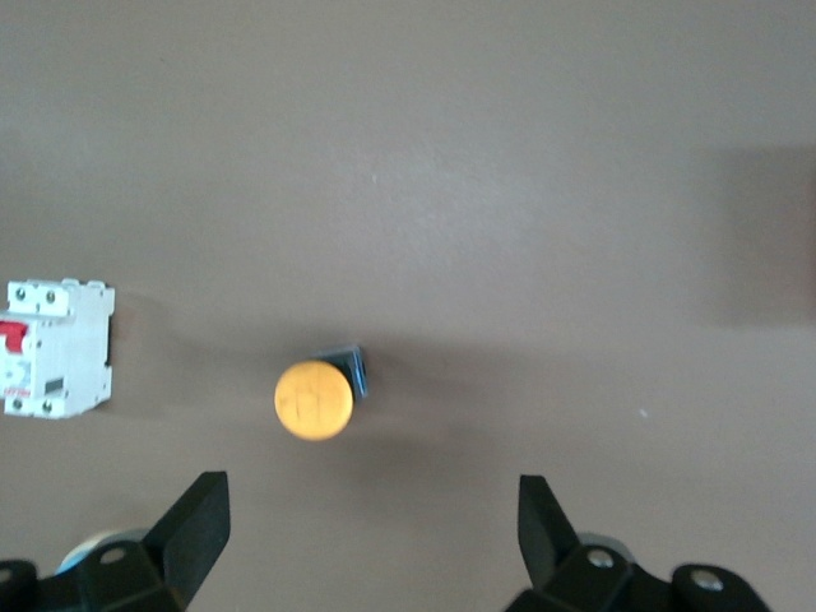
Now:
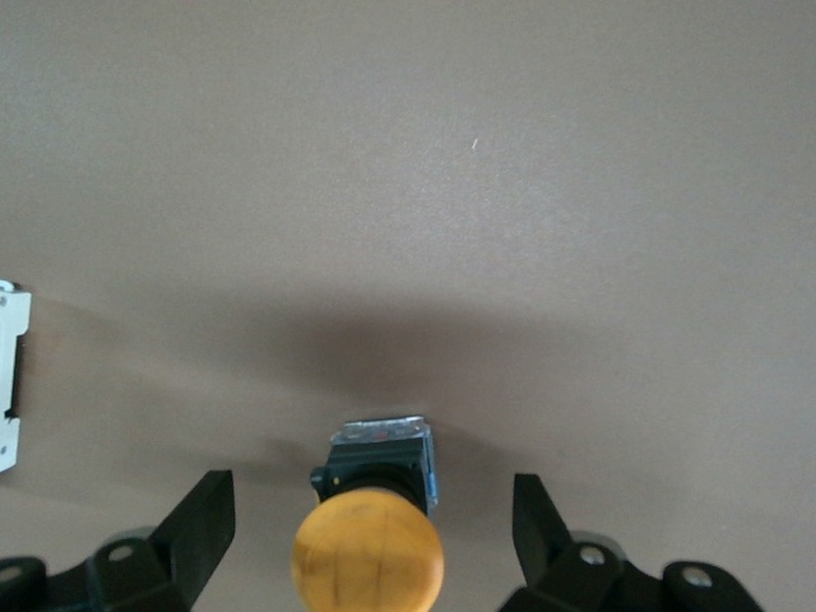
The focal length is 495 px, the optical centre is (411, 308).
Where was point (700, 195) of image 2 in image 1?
[512, 195]
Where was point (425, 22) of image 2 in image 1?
[337, 107]
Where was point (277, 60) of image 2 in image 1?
[252, 137]
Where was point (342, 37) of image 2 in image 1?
[289, 120]
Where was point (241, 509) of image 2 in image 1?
[251, 413]
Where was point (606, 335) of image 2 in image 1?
[464, 285]
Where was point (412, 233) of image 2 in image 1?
[341, 233]
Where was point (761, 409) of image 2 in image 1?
[566, 323]
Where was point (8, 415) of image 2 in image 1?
[106, 364]
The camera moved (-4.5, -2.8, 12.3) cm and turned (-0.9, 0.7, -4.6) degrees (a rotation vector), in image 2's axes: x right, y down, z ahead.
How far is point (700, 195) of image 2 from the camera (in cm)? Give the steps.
Same point in image 1: (512, 195)
Lens distortion: small
With the camera's turn undone = (512, 195) rotated by (0.9, -0.7, 4.6) degrees = (515, 195)
Disparity in x = 515 - 700 = -185 px
Pixels from centre = 515 - 411 = 104 px
Depth = (focal length * move right - pixels from centre * move ahead) / disparity = (495 * (-4.5) - 104 * 12.3) / (-185) = (-2227.5 - 1279.2) / (-185) = -3506.7 / (-185) = 19.0 cm
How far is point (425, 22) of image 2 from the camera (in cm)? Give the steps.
Same point in image 1: (337, 107)
Lens distortion: small
With the camera's turn undone = (337, 107) rotated by (0.9, -0.7, 4.6) degrees = (347, 92)
Disparity in x = 347 - 425 = -78 px
Pixels from centre = 347 - 411 = -64 px
Depth = (focal length * move right - pixels from centre * move ahead) / disparity = (495 * (-4.5) - (-64) * 12.3) / (-78) = (-2227.5 - (-787.2)) / (-78) = -1440.3 / (-78) = 18.5 cm
